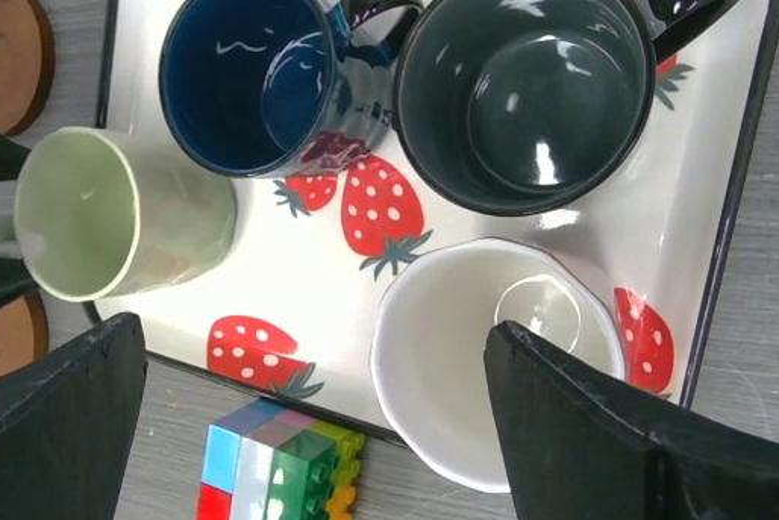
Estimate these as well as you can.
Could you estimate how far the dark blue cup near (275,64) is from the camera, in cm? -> 34.8cm
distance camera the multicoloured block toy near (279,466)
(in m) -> 0.314m
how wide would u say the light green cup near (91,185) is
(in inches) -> 3.0in
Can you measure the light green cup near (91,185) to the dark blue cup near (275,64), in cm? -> 11.8cm
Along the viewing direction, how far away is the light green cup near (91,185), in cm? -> 35.3cm
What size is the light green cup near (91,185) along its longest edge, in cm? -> 11.6cm
